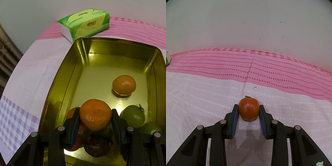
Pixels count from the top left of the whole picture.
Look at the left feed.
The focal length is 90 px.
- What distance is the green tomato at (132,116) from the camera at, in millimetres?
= 113
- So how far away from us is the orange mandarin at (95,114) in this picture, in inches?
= 3.8
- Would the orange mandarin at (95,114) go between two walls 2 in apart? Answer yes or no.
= yes
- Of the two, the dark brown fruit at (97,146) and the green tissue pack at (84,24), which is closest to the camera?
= dark brown fruit
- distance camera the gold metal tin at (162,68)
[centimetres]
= 13.0
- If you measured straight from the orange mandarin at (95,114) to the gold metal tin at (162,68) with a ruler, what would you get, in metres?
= 0.137
